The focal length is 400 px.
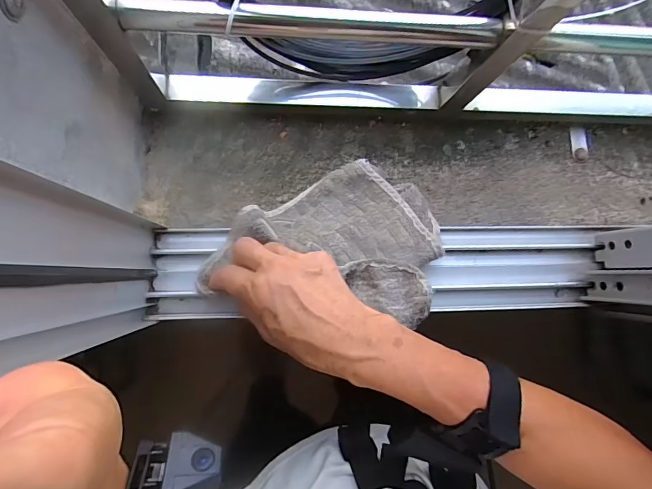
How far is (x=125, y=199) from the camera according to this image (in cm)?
35.4

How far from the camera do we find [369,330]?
281 millimetres

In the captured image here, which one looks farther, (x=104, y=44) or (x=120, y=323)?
(x=104, y=44)

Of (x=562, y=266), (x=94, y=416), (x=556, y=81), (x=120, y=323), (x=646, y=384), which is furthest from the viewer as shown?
(x=556, y=81)

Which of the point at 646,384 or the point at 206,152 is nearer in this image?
the point at 206,152

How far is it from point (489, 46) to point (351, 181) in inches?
6.47

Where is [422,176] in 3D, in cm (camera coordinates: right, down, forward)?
(10.3, -7.3, 43.0)

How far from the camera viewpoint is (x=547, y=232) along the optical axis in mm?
402

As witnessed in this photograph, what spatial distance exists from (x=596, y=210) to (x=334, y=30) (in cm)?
33.7

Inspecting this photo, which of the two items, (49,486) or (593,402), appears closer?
(49,486)

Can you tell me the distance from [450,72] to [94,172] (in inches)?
13.02

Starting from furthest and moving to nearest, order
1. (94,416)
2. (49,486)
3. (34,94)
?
(34,94) > (94,416) > (49,486)

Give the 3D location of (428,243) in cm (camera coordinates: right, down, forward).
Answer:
(9.0, -0.1, 35.7)

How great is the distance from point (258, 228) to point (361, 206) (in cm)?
10.9

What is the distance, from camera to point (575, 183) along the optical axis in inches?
17.46

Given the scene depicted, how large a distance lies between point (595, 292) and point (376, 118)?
0.270 metres

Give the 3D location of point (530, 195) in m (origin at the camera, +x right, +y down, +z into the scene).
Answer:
(0.221, -0.053, 0.437)

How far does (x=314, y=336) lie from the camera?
0.917ft

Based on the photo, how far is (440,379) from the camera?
0.279 metres

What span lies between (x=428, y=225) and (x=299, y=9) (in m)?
0.217

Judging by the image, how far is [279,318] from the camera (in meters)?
0.280

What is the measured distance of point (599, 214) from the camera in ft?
1.446

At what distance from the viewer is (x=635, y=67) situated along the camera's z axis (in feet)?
5.081
